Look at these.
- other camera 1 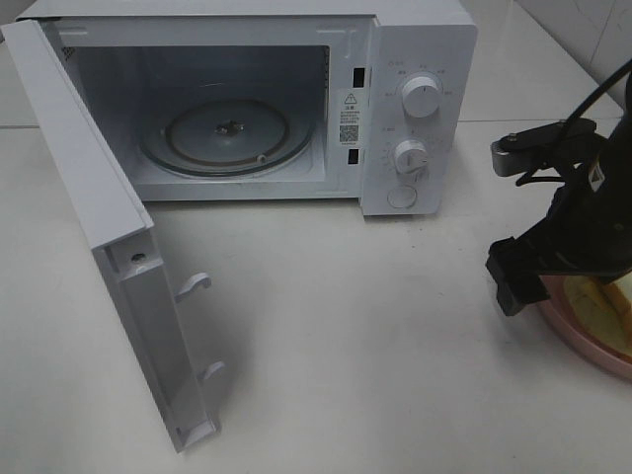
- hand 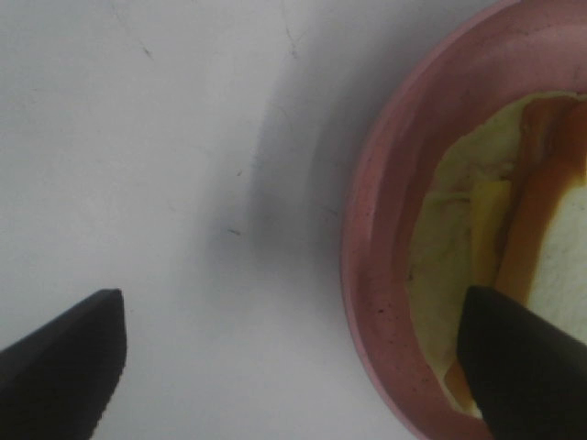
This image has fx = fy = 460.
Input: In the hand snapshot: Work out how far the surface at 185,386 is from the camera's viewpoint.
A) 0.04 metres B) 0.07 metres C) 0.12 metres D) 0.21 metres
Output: D)
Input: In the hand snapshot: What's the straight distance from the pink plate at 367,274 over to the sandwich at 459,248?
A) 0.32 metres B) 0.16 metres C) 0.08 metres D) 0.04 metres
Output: D)
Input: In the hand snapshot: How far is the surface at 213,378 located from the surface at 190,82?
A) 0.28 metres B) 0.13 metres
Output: B)
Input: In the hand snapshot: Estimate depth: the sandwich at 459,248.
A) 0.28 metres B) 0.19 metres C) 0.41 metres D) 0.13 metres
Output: B)
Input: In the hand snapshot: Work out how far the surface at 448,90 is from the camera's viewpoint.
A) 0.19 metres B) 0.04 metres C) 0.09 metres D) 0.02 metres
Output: A)
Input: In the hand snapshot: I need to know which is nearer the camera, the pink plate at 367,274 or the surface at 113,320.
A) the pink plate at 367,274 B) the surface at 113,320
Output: B)
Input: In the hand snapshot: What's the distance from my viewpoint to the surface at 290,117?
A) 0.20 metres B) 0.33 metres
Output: A)
